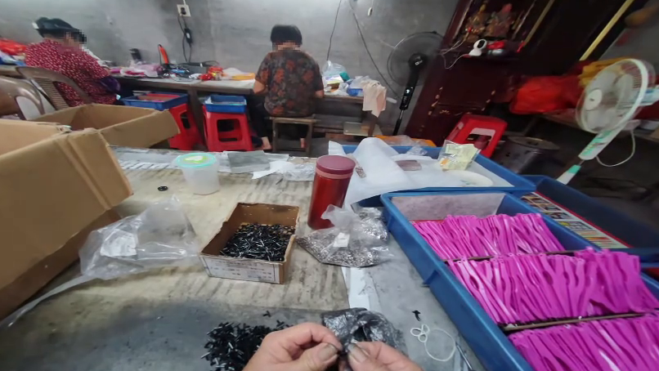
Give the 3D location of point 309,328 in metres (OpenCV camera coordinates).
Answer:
(-0.019, 0.177, 0.223)

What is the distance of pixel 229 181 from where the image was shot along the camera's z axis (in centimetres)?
63.9

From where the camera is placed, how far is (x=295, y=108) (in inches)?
74.11

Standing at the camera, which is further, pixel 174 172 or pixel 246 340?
pixel 174 172

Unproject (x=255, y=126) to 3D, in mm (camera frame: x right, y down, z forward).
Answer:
(-737, -763, 2533)

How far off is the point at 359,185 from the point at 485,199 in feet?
0.89

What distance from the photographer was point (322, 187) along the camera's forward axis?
422 millimetres

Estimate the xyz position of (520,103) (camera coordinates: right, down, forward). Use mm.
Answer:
(1448, -823, 2125)

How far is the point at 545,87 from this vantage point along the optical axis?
199.7 cm

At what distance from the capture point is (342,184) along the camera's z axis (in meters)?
0.42

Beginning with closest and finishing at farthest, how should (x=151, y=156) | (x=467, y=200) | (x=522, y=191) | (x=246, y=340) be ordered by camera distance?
(x=246, y=340), (x=467, y=200), (x=522, y=191), (x=151, y=156)

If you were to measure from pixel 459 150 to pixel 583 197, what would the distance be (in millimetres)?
602

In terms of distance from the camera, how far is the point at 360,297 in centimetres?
35.7

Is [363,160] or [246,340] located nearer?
[246,340]

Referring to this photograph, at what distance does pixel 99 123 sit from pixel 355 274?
1.38m

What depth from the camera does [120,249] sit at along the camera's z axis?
0.31 m

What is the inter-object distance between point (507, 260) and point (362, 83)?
7.125 feet

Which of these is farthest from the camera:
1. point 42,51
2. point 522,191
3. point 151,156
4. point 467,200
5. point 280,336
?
point 42,51

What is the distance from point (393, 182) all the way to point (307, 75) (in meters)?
1.50

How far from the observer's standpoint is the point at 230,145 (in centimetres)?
230.5

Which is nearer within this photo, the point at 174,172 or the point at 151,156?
the point at 174,172

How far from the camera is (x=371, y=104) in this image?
219.3 centimetres

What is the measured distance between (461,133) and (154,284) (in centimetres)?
255.8
